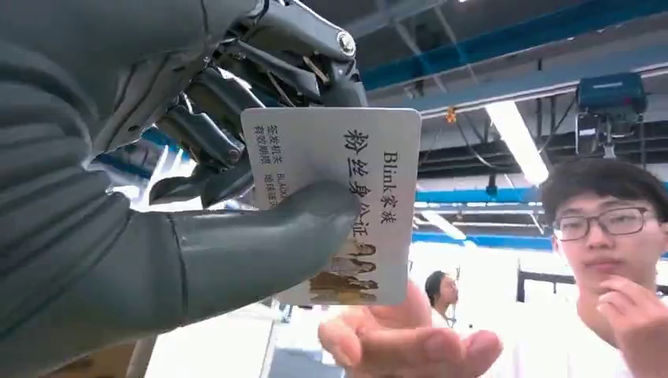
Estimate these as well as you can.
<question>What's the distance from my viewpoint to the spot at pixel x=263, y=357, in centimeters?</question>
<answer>60.1 centimeters</answer>
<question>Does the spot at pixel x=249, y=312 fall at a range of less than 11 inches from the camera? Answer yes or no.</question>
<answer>no</answer>
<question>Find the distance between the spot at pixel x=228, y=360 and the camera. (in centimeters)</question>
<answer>55.3 centimeters</answer>
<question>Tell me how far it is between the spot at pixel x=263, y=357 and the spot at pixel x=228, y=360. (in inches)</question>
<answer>2.7 inches</answer>
